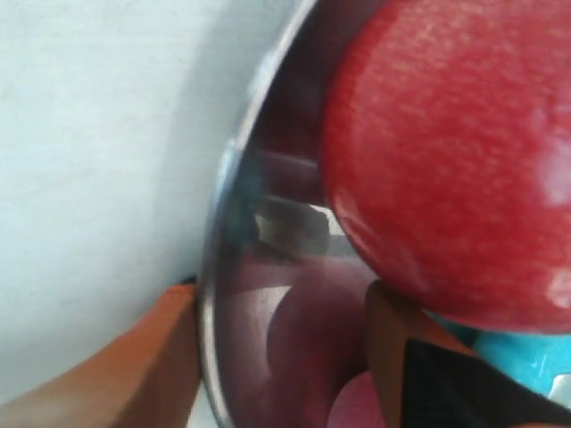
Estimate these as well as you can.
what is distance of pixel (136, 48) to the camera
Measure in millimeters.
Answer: The range from the camera to pixel (136, 48) is 88 mm.
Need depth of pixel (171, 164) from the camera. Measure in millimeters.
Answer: The distance from the camera to pixel (171, 164) is 99 mm.
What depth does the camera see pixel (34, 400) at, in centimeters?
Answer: The distance from the camera to pixel (34, 400) is 6.4 cm.
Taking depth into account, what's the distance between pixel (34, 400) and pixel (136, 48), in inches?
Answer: Pixel (34, 400) and pixel (136, 48) are 2.5 in apart.
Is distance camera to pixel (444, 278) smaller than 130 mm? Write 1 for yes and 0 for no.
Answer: 1
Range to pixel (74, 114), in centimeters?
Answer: Looking through the camera, pixel (74, 114) is about 8.7 cm away.
